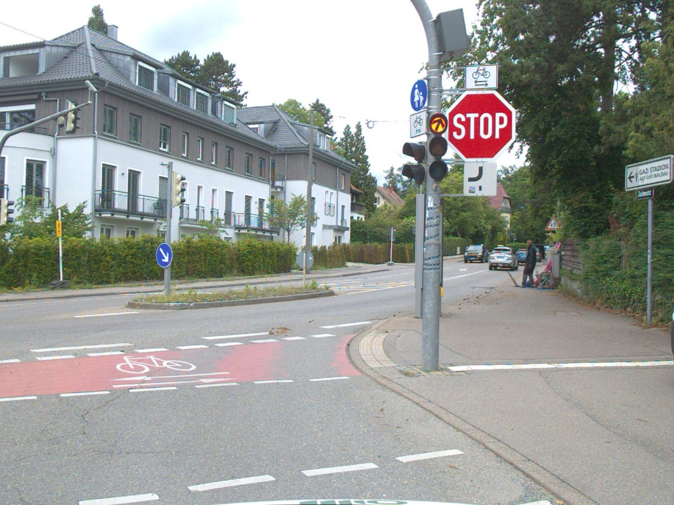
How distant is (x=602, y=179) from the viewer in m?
21.0

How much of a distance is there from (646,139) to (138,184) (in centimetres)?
2955

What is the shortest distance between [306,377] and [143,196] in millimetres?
32413

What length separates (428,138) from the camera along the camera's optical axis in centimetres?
905

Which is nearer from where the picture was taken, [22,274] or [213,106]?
[22,274]

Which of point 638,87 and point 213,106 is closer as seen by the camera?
point 638,87

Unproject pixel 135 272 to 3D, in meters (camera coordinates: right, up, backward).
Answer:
(-8.89, -0.82, -29.79)

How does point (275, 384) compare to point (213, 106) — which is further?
point (213, 106)

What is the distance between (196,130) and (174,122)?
2.48m

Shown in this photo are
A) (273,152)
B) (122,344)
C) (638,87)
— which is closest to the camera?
(122,344)

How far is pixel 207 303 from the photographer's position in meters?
17.1

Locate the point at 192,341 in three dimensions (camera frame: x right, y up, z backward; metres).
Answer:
(-2.36, -1.39, -11.04)

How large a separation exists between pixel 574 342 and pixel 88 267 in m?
21.8

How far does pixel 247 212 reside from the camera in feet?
166

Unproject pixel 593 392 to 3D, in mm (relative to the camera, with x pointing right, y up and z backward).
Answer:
(2816, -1473, -7569)

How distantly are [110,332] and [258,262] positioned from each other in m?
25.0

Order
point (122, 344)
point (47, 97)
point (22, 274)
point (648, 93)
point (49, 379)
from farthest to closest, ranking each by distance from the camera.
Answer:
1. point (47, 97)
2. point (22, 274)
3. point (648, 93)
4. point (122, 344)
5. point (49, 379)

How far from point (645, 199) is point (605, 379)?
326 inches

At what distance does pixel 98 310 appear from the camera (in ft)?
54.0

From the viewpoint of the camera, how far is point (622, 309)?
16.0 m

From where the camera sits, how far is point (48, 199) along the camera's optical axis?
35258 millimetres

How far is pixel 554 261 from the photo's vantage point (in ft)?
91.7

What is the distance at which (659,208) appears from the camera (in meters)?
14.3
